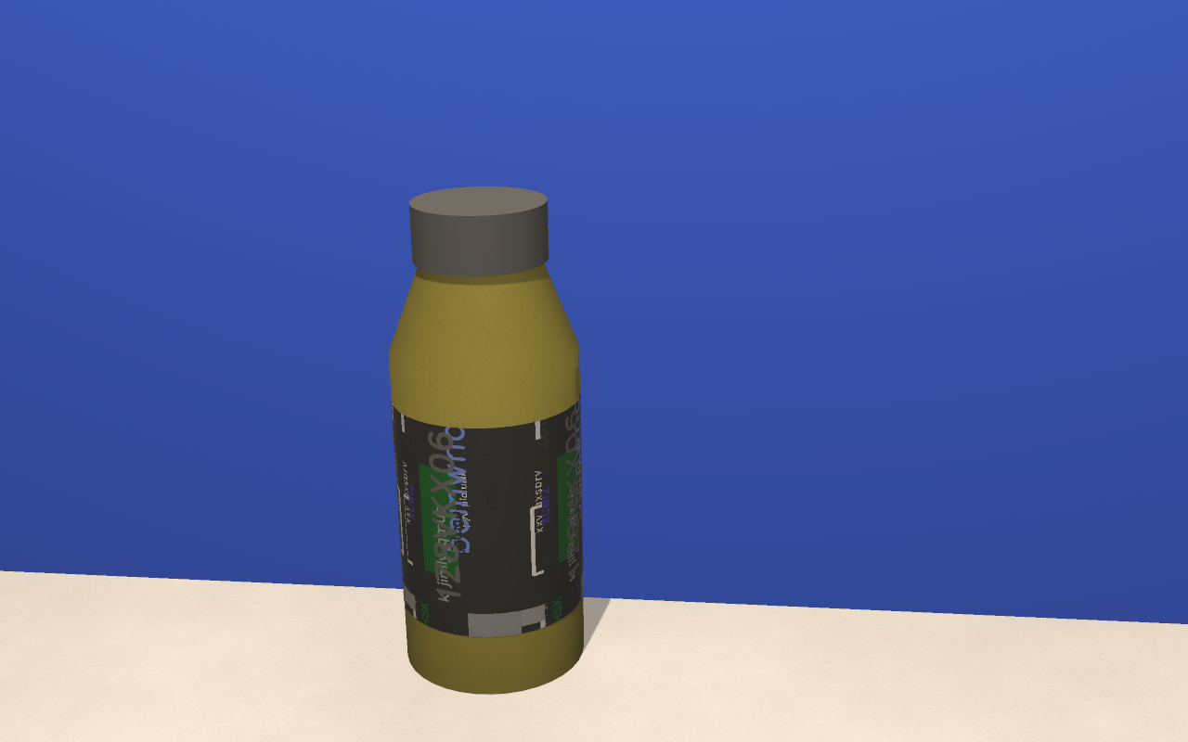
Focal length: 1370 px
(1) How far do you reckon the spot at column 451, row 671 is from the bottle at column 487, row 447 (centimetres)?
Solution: about 5.7 cm
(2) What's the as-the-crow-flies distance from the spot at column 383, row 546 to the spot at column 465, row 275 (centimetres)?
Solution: about 38.9 cm
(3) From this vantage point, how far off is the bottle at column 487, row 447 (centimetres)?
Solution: about 29.4 cm
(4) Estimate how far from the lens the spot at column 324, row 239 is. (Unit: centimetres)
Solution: about 60.8 cm
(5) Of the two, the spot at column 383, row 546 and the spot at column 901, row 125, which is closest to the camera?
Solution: the spot at column 901, row 125
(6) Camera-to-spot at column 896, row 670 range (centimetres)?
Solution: about 32.2 cm
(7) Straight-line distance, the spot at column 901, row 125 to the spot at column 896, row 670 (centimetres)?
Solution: about 30.1 cm
